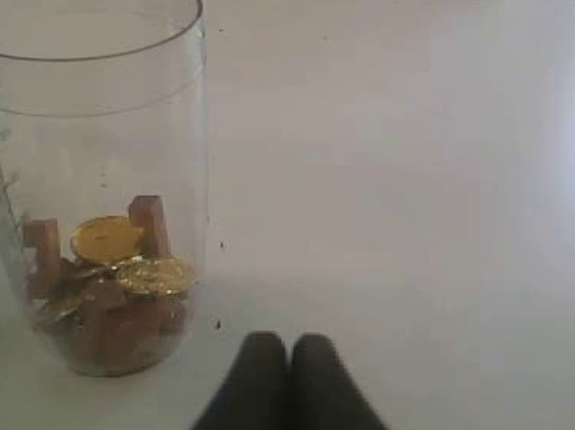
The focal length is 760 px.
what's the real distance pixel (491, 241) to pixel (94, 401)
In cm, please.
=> They're about 22.7 centimeters apart.
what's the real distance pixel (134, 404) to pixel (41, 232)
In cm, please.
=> They're about 9.1 centimeters apart.
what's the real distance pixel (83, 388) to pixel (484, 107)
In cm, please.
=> They're about 35.0 centimeters apart.
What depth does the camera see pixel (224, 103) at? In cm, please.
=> The depth is 54.2 centimeters.
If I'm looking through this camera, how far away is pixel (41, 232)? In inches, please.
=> It's roughly 10.9 inches from the lens.
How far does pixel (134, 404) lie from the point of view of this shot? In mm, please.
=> 324 millimeters.
